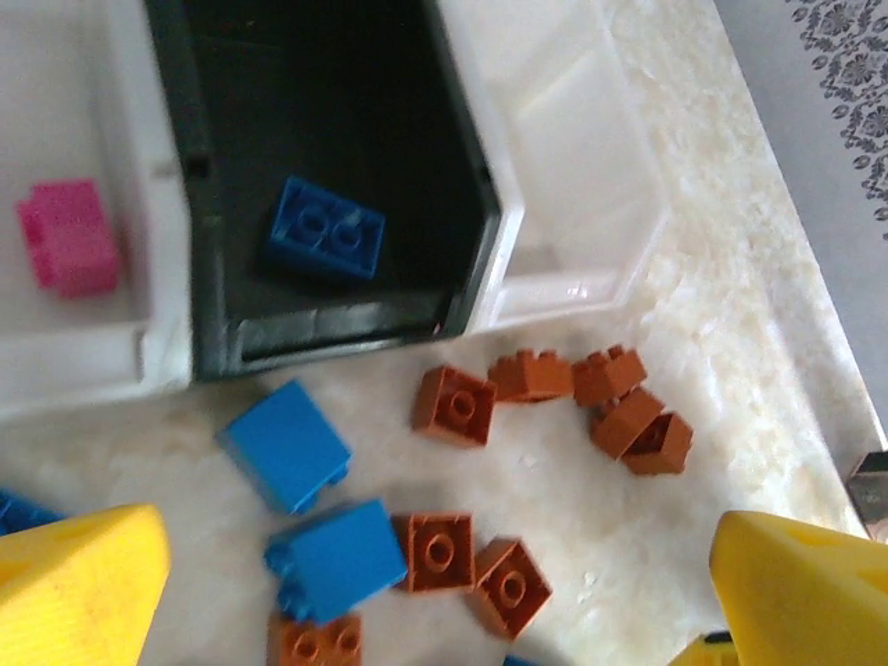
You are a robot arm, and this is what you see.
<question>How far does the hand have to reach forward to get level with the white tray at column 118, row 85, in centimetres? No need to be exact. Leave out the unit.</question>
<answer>11</answer>
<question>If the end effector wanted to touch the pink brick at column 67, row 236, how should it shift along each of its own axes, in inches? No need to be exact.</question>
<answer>left by 5, up by 1, forward by 4</answer>
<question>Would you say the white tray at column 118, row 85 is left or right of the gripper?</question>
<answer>left</answer>
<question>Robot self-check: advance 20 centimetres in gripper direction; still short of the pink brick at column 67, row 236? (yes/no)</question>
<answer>No.</answer>
